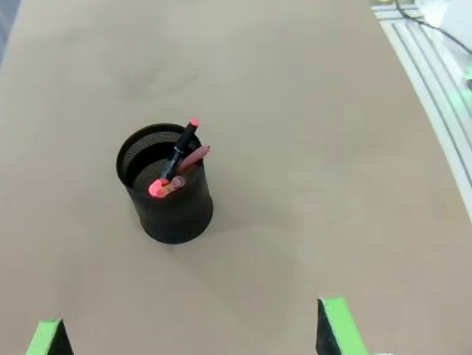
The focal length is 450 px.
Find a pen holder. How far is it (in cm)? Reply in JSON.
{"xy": [174, 218], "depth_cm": 43.5}
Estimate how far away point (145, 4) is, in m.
0.708
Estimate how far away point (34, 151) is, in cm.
57.8
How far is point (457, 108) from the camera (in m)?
0.682
